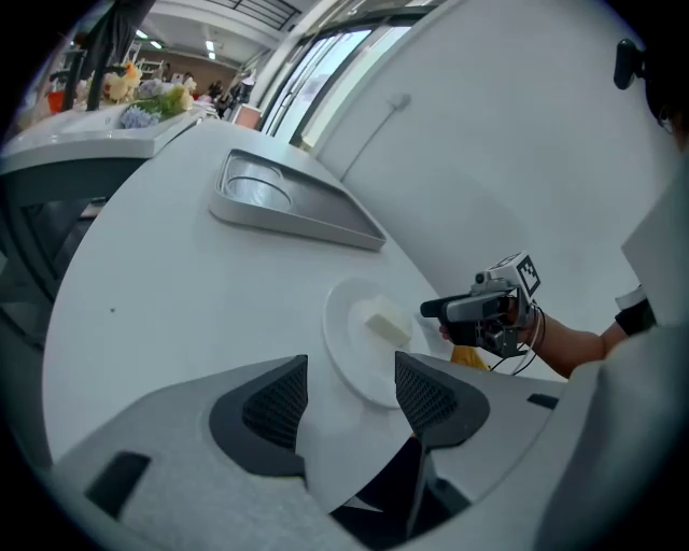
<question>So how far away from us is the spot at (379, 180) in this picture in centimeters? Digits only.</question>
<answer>67.5</answer>
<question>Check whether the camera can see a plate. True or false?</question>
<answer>true</answer>
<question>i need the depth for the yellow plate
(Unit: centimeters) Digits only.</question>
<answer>not in frame</answer>
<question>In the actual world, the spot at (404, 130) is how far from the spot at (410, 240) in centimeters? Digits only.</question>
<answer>51.7</answer>
